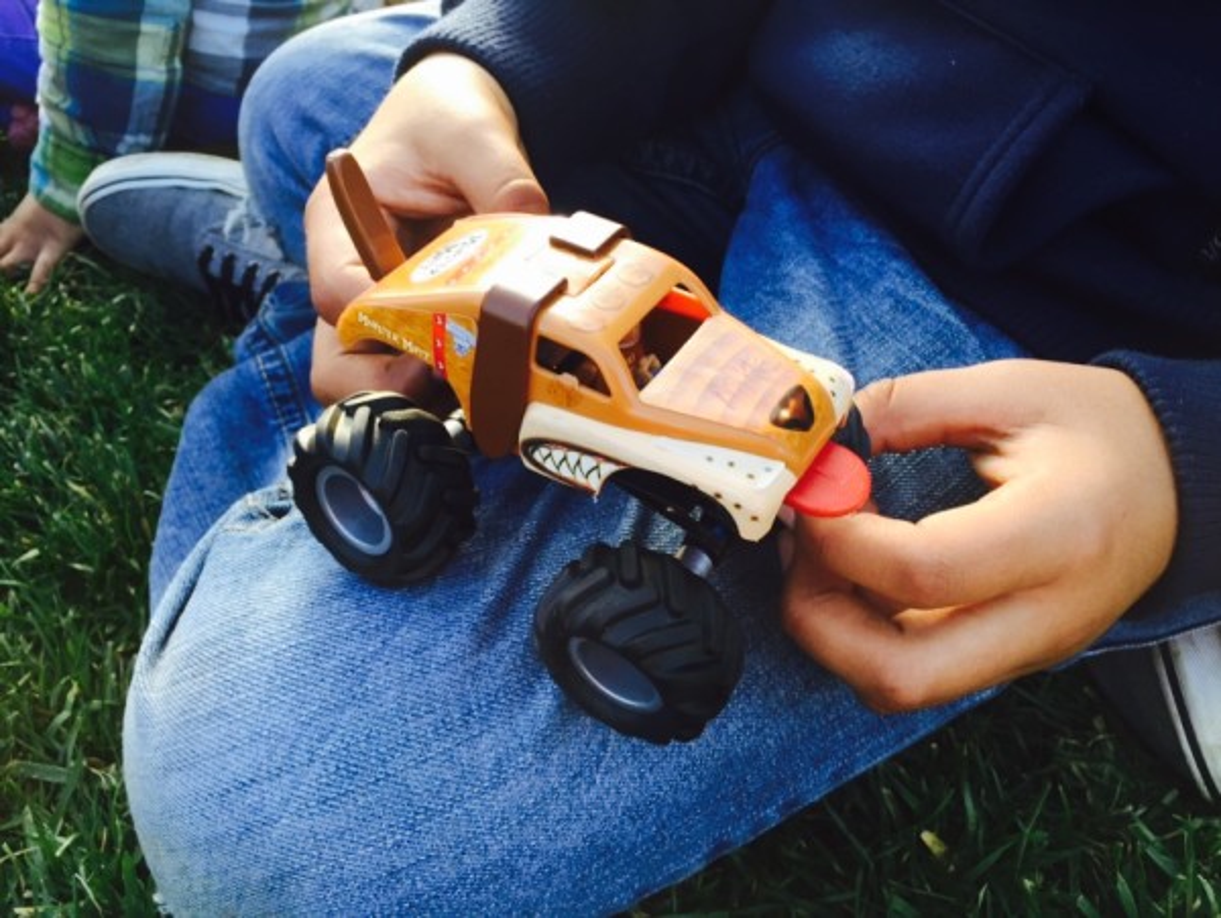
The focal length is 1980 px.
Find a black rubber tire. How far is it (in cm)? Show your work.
Position in the image: (640, 642)
Opposite edges: (556, 579), (723, 707)
Span in the image = √((723 − 556)² + (707 − 579)²) = 210 px
Physical span ≈ 5.8 cm
Depth = focal length × physical span ÷ span in the image = 1980 × 5.8 ÷ 210 = 54.7 cm
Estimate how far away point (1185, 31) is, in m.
0.628
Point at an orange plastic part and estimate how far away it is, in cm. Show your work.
Position in the image: (831, 485)
Opposite edges: (792, 507), (863, 465)
Span in the image = √((863 − 792)² + (507 − 465)²) = 82 px
Physical span ≈ 2.2 cm
Depth = focal length × physical span ÷ span in the image = 1980 × 2.2 ÷ 82 = 53.1 cm
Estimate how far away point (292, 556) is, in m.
0.675
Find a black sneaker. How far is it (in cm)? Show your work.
Position in the image: (186, 226)
Opposite edges: (90, 176), (302, 277)
Span in the image = √((302 − 90)² + (277 − 176)²) = 235 px
Physical span ≈ 11.1 cm
Depth = focal length × physical span ÷ span in the image = 1980 × 11.1 ÷ 235 = 93.5 cm
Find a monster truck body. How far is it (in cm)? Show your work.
Position in the image: (578, 357)
Opposite edges: (387, 275), (855, 499)
Span in the image = √((855 − 387)² + (499 − 275)²) = 519 px
Physical span ≈ 14.2 cm
Depth = focal length × physical span ÷ span in the image = 1980 × 14.2 ÷ 519 = 54.2 cm
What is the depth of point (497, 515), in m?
0.662
